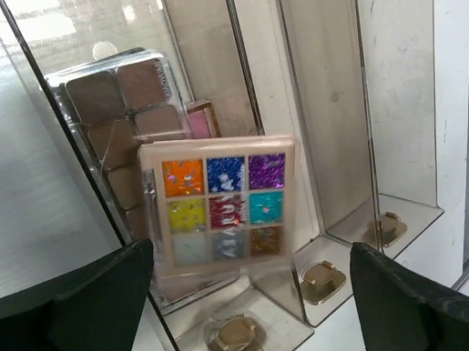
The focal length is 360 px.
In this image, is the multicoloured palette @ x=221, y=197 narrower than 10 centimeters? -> Yep.
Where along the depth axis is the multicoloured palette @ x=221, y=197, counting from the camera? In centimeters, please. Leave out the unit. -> 17
